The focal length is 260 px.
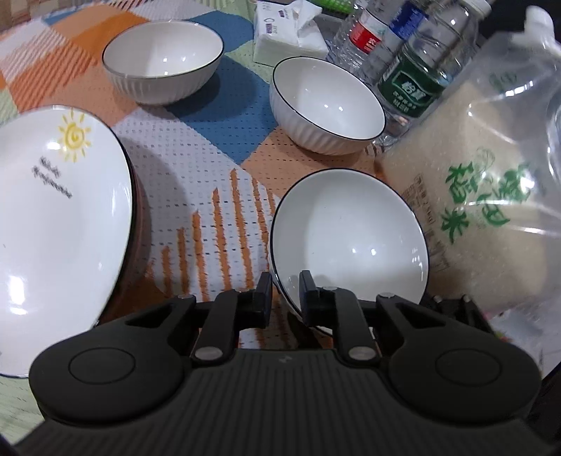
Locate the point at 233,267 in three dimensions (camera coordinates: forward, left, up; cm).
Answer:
(18.8, 3.8, -3.7)

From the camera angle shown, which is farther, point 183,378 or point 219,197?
point 219,197

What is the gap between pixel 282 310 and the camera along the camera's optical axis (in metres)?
0.188

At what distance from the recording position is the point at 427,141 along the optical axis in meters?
0.200

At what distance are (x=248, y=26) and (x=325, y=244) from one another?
0.373 m

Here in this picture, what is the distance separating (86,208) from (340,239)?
0.191 m

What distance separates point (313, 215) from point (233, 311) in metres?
0.116

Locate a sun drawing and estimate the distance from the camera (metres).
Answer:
(75, 137), 0.150 metres

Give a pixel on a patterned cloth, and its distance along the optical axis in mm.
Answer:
(196,182), 208 mm

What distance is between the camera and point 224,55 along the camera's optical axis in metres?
0.291

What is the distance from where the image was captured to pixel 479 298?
163 mm

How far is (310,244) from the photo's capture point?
18.7 cm

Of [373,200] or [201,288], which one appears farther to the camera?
[373,200]

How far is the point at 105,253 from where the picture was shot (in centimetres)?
13.1

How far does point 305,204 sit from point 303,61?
0.542 ft

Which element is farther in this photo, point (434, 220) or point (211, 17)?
point (211, 17)

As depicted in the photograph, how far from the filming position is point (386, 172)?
0.852ft

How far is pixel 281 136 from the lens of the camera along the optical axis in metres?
0.260

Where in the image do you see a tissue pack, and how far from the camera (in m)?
(284, 31), 0.271 m

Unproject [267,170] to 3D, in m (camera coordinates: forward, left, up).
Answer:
(0.236, 0.016, 0.043)
